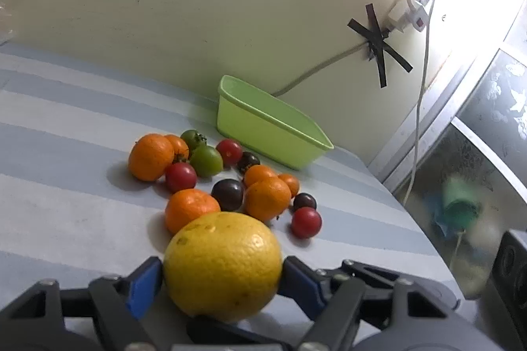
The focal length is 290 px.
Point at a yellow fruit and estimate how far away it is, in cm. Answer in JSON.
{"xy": [223, 266], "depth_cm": 13.0}
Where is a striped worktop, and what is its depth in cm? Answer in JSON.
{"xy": [22, 160], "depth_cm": 17.9}
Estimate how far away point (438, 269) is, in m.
0.41
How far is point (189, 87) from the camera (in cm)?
47.6
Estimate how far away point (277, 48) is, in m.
0.46
